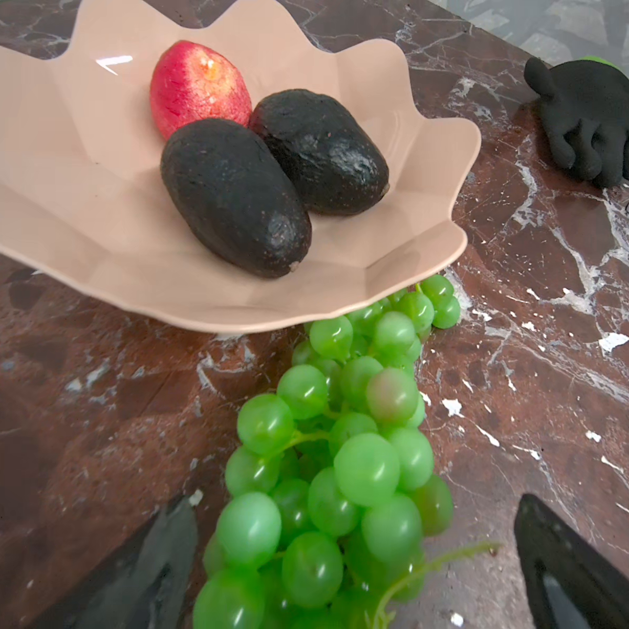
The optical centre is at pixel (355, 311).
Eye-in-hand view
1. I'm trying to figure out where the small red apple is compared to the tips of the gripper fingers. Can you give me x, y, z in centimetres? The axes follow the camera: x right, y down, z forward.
(-8.5, -16.7, 9.9)
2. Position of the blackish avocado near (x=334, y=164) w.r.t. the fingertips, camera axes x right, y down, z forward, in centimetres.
(-1.1, -12.8, 10.2)
